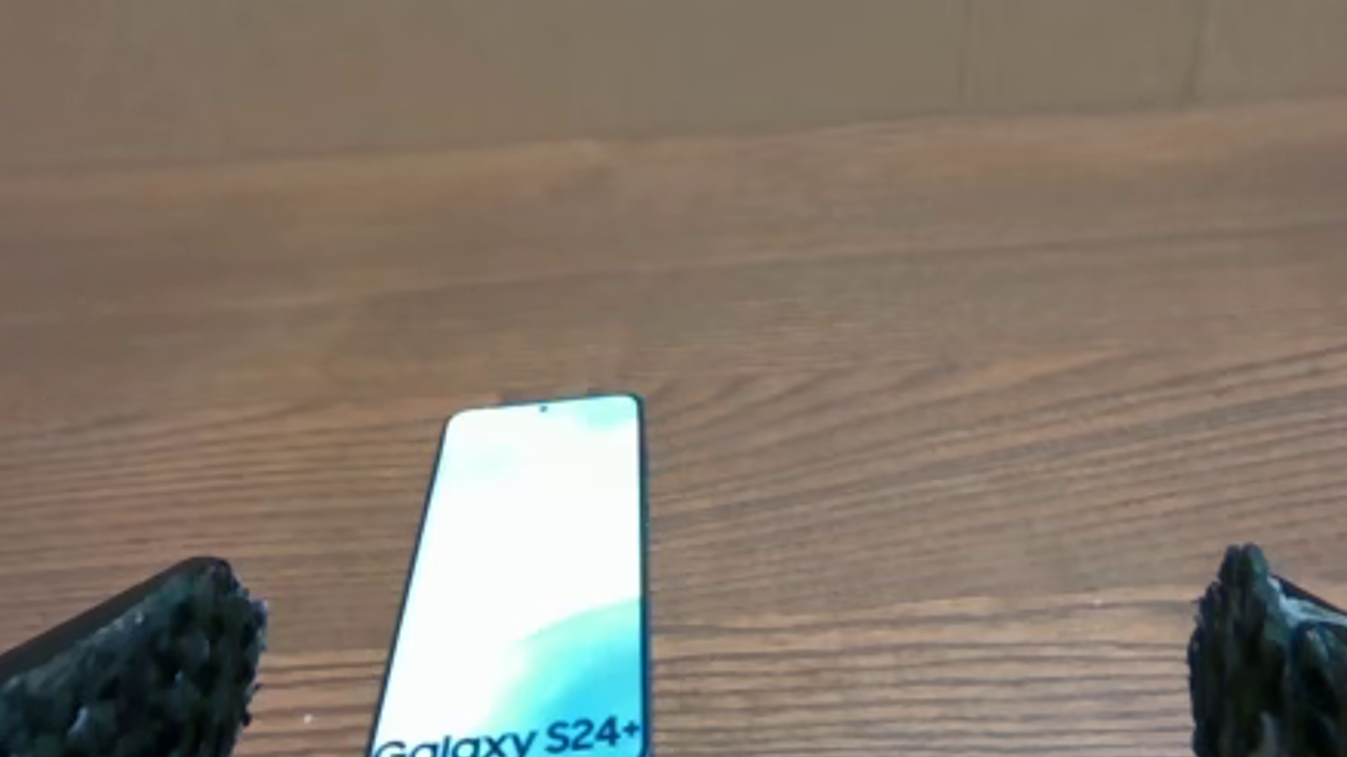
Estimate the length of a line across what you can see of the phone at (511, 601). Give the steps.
True size ≈ 7.5 cm
Edges: (404, 601), (647, 601)
Size in the image = 647 − 404 = 243 px
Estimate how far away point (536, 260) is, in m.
0.498
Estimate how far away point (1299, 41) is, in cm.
61.8
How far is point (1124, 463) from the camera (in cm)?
35.5
